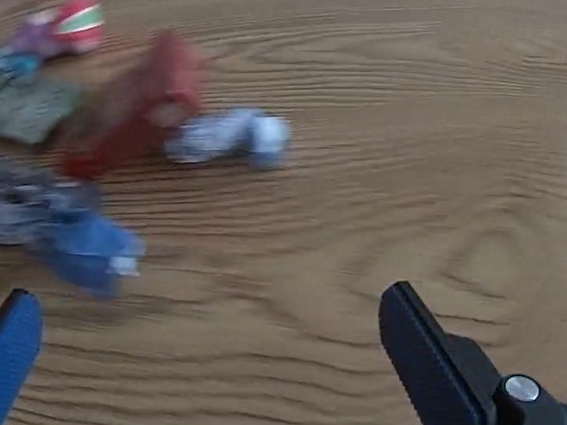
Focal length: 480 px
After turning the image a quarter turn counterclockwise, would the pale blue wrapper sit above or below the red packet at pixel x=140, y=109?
above
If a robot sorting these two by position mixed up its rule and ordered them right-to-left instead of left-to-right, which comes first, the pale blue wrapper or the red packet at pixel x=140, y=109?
the pale blue wrapper
